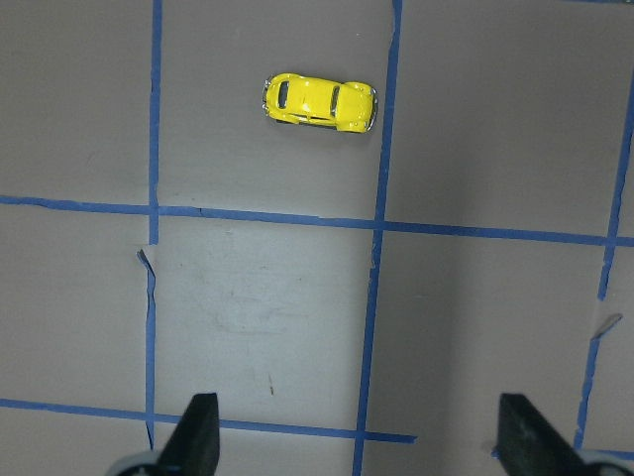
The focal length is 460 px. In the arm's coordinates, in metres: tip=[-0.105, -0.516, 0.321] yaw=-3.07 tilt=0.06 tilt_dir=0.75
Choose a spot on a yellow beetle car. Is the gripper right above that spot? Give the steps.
Yellow beetle car: pixel (293, 98)
Going straight down, the gripper lands at: (346, 249)
Gap right in the image ≈ -0.050 m
Gap up in the image ≈ 0.152 m
Image right, in the arm's axes = (cos(yaw), sin(yaw)) = (cos(-3.07), sin(-3.07)) = (-0.997, -0.072)
Image up, in the arm's axes = (-sin(yaw), cos(yaw)) = (0.072, -0.997)
Move = gap right * image right + gap up * image up = -0.050 * (-0.997, -0.072) + 0.152 * (0.072, -0.997) = (0.061, -0.148) m
Goal = tip + move = (-0.105, -0.516) + (0.061, -0.148) = (-0.044, -0.664) m
Length of the move = sqrt(0.061^2 + (-0.148)^2) = 0.160 m
Lined up (within 0.02 m)? 0.160 >= 0.02, so no
